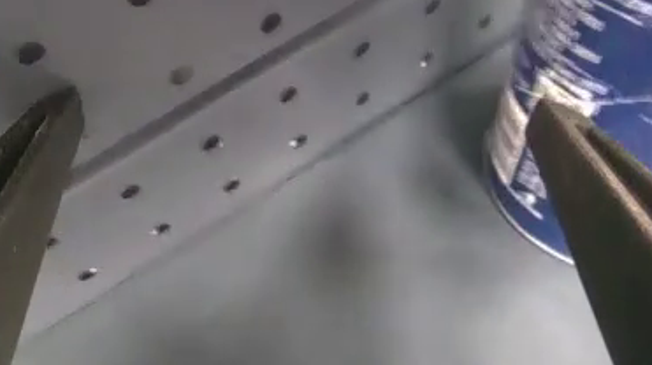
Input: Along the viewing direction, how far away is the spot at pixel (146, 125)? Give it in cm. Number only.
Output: 13.6
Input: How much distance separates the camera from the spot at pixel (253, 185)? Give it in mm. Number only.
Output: 178
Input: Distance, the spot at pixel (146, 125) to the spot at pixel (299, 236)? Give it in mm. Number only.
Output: 63
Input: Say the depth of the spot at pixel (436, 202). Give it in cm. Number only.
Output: 18.4
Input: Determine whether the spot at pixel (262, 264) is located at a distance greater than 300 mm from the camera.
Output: No
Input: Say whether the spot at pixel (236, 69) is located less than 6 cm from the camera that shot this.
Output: No
